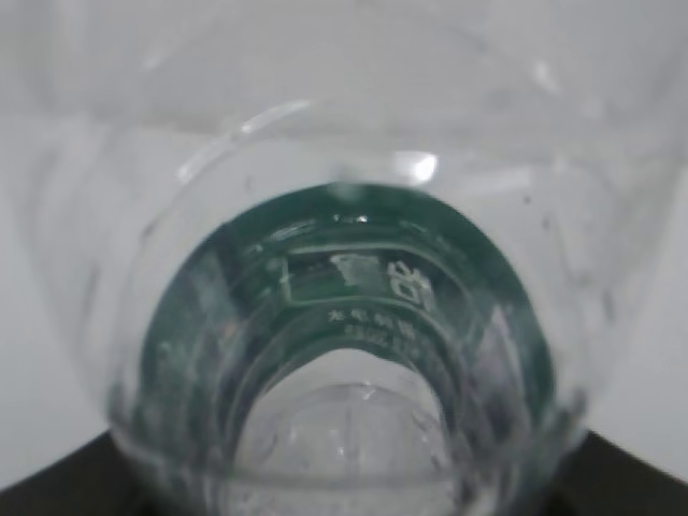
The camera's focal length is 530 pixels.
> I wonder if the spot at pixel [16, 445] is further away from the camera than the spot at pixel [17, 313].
no
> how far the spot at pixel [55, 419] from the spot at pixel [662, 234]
30.1 cm
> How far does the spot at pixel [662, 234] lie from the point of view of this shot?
29.1 cm
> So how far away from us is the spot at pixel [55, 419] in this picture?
18.4 cm
